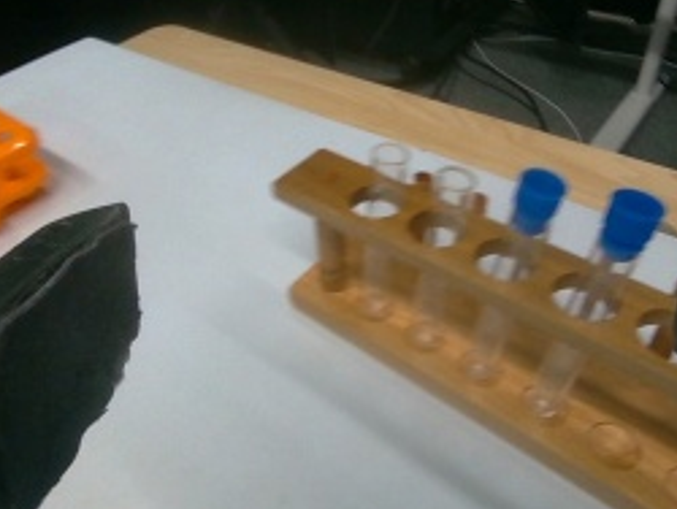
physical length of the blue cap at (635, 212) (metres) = 0.021
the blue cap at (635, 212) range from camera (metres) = 0.178
